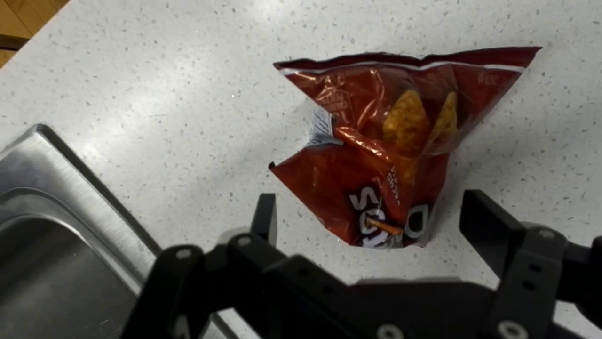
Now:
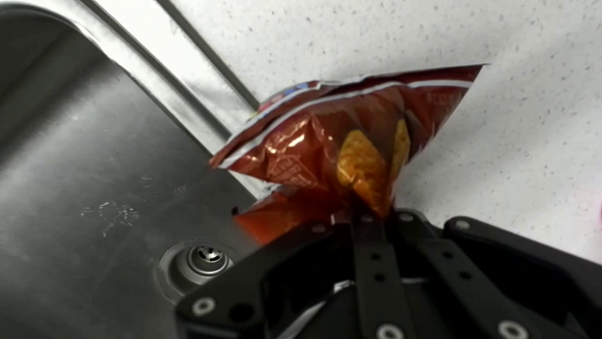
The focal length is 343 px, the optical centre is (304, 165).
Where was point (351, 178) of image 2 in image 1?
moved
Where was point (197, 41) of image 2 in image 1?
[159, 254]
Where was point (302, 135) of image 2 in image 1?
moved
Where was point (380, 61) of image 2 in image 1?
hidden
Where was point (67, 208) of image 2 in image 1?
[74, 320]
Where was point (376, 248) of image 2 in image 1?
on the gripper
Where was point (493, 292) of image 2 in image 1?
on the gripper
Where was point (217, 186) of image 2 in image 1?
hidden
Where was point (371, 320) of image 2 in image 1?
on the gripper
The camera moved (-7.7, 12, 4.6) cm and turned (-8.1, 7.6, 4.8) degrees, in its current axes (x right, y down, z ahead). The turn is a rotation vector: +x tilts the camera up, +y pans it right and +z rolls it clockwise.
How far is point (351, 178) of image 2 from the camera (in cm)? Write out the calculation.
In image 1: it moved, so can't triangulate
Depth: about 12.8 cm
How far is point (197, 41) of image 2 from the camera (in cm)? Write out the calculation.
In image 1: (159, 254)
Lens distortion: small
With the camera's turn undone = (159, 254) rotated by (8.1, -7.6, -4.8) degrees = (114, 222)
Disparity in y = 222 - 41 = 181 px
Pixels from centre = 222 - 165 = 57 px
Depth = (focal length * move down - pixels from centre * move ahead) / disparity = (343 * 12 - 57 * 4.6) / 181 = (4116 - 262.2) / 181 = 3853.8 / 181 = 21.3 cm
